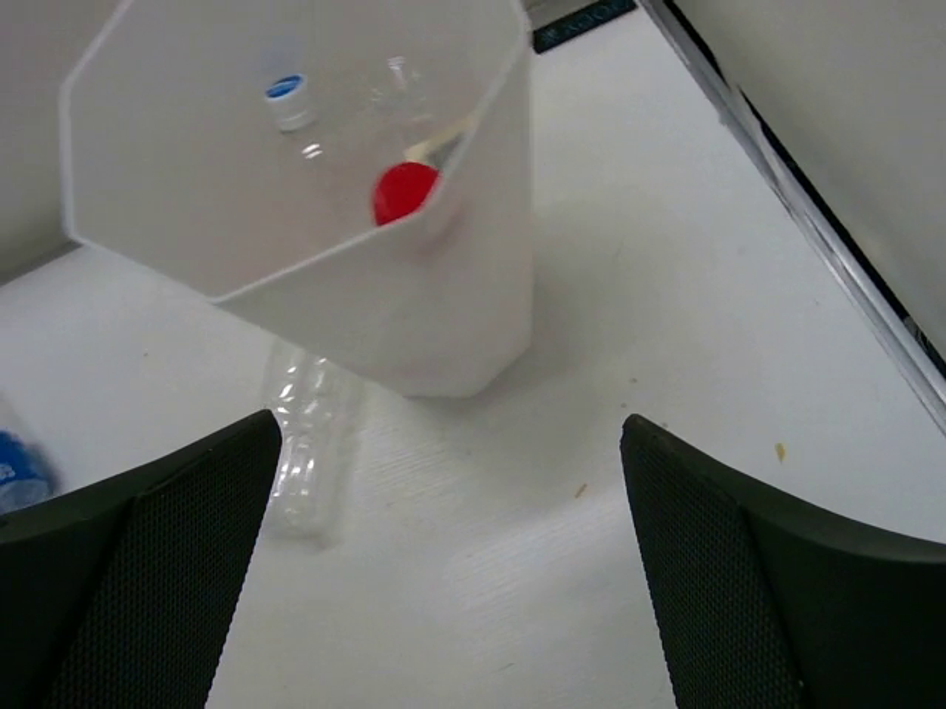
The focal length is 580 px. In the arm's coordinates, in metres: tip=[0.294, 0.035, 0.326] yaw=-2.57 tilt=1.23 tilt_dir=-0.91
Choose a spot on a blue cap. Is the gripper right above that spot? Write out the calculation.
Blue cap: at (288, 95)
Where the gripper would land: (563, 519)
Error right in the image ≈ -0.135 m
Error up in the image ≈ 0.234 m
Image right, in the arm's axes = (cos(yaw), sin(yaw)) = (cos(-2.57), sin(-2.57)) = (-0.841, -0.541)
Image up, in the arm's axes = (-sin(yaw), cos(yaw)) = (0.541, -0.841)
Move = error right × image right + error up × image up = -0.135 × (-0.841, -0.541) + 0.234 × (0.541, -0.841) = (0.240, -0.124) m
Target = tip + move = (0.294, 0.035) + (0.240, -0.124) = (0.534, -0.089) m
Distance to move = √(0.240² + (-0.124)²) = 0.270 m
Lined up (within 0.02 m)? 0.270 ≥ 0.02, so no
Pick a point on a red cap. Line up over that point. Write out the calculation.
Red cap: at (402, 192)
Where the gripper would land: (563, 519)
Error right in the image ≈ -0.033 m
Error up in the image ≈ 0.106 m
Image right, in the arm's axes = (cos(yaw), sin(yaw)) = (cos(-2.57), sin(-2.57)) = (-0.841, -0.541)
Image up, in the arm's axes = (-sin(yaw), cos(yaw)) = (0.541, -0.841)
Move = error right × image right + error up × image up = -0.033 × (-0.841, -0.541) + 0.106 × (0.541, -0.841) = (0.085, -0.071) m
Target = tip + move = (0.294, 0.035) + (0.085, -0.071) = (0.379, -0.036) m
Distance to move = √(0.085² + (-0.071)²) = 0.111 m
Lined up already (within 0.02 m)? 0.111 ≥ 0.02, so no
